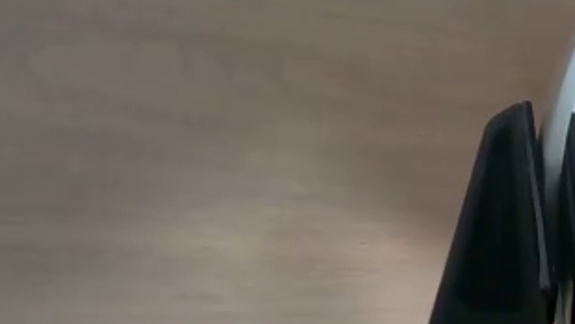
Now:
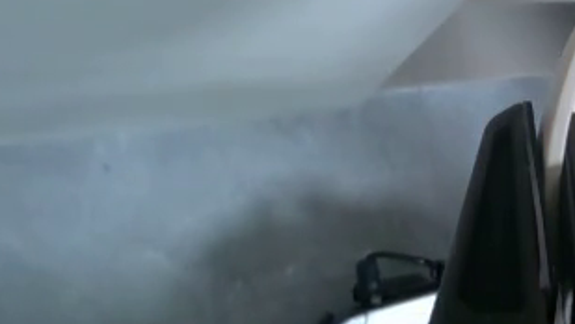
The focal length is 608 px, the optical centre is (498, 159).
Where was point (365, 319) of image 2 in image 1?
out of view
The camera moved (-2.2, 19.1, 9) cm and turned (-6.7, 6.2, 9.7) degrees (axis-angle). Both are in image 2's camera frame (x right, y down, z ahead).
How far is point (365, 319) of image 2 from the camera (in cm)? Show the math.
Same point in image 1: out of view, so can't triangulate
Estimated depth ≈ 60.5 cm
